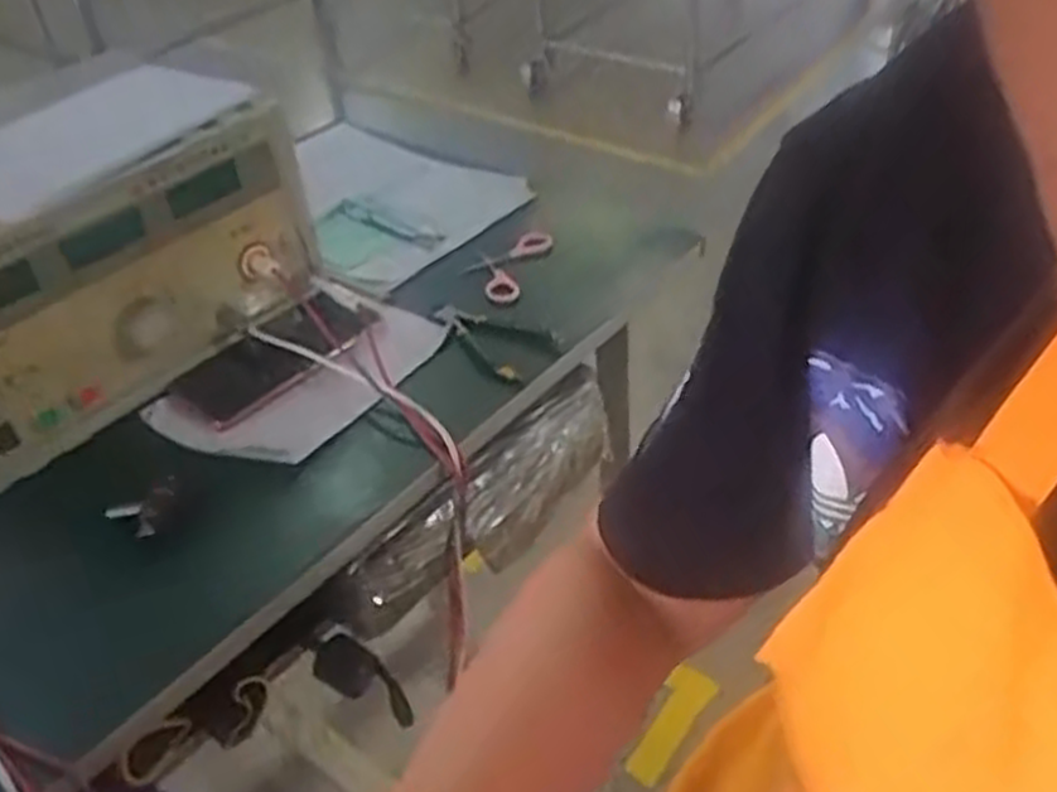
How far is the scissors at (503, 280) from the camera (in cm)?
84.1
